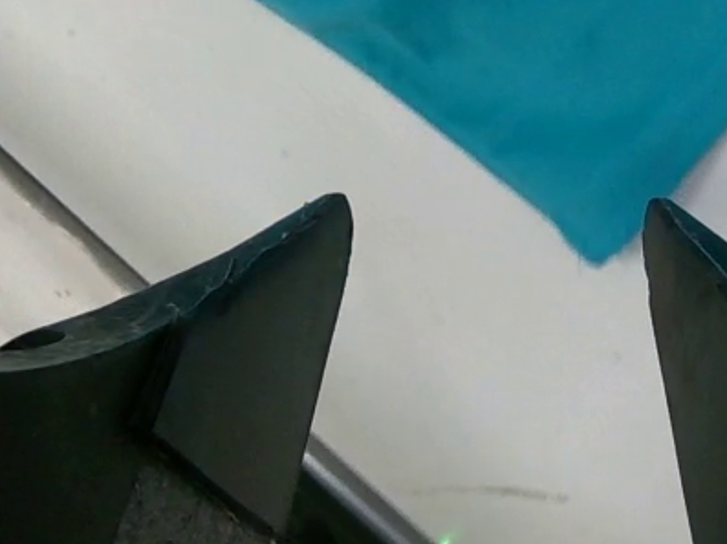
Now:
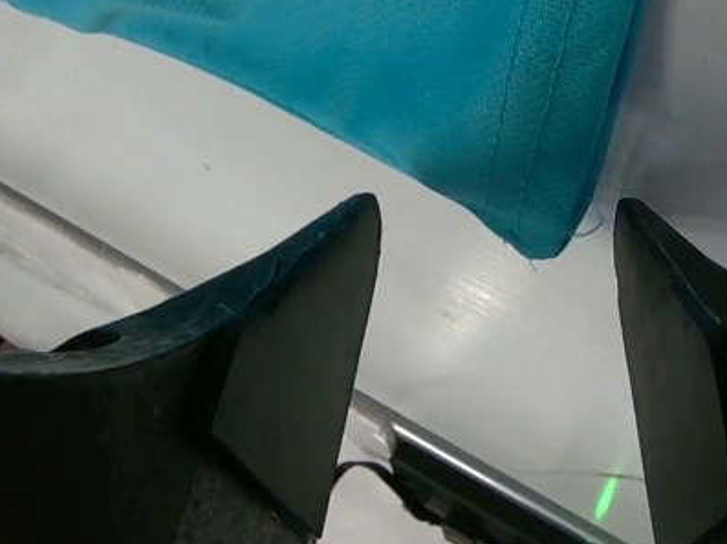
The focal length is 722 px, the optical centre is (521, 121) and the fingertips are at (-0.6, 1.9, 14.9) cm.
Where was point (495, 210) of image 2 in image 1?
[581, 223]
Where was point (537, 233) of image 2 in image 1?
[605, 242]
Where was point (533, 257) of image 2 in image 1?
[594, 261]
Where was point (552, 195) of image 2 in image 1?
[631, 214]
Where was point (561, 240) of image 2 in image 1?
[615, 250]
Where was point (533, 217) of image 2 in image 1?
[608, 230]
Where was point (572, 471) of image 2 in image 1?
[458, 488]
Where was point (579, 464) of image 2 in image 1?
[469, 479]
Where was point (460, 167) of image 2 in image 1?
[579, 191]
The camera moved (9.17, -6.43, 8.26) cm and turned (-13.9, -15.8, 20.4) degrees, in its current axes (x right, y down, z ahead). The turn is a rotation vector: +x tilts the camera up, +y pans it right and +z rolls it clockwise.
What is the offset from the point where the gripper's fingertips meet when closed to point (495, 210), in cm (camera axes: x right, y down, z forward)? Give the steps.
In image 1: (581, 223)
Lens distortion: small
Corrected for the turn = (581, 223) rotated by (13.9, 15.8, -20.4) degrees = (791, -16)
Parallax in x = 791 - 495 = 296 px
Pixels from centre = 791 - 521 = 270 px
Depth = (focal length * move right - pixels from centre * move ahead) / parallax = (722 * 9.17 - 270 * 8.26) / 296 = (6620.74 - 2230.2) / 296 = 4390.54 / 296 = 14.8 cm
Right of the camera = (x - centre x) * depth / focal length = (495 - 521) * 14.8 / 722 = -0.5 cm
Down from the camera = (y - centre y) * depth / focal length = (210 - 121) * 14.8 / 722 = 1.8 cm
Offset = (right, down, depth) - fingertips = (-0.5, 1.8, 14.8) - (-0.6, 1.9, 14.9) = (0.1, -0.1, -0.1) cm
Would the fingertips close on that exact spot? yes
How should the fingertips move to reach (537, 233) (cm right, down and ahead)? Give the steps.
In image 1: (605, 242)
Lens distortion: small
Corrected for the turn = (605, 242) rotated by (13.9, 15.8, -20.4) degrees = (823, -6)
Parallax in x = 823 - 537 = 286 px
Pixels from centre = 823 - 521 = 302 px
Depth = (focal length * move right - pixels from centre * move ahead) / parallax = (722 * 9.17 - 302 * 8.26) / 286 = (6620.74 - 2494.52) / 286 = 4126.22 / 286 = 14.4 cm
Right of the camera = (x - centre x) * depth / focal length = (537 - 521) * 14.4 / 722 = 0.3 cm
Down from the camera = (y - centre y) * depth / focal length = (233 - 121) * 14.4 / 722 = 2.2 cm
Offset = (right, down, depth) - fingertips = (0.3, 2.2, 14.4) - (-0.6, 1.9, 14.9) = (0.9, 0.3, -0.5) cm
Would the fingertips close on that exact spot? yes
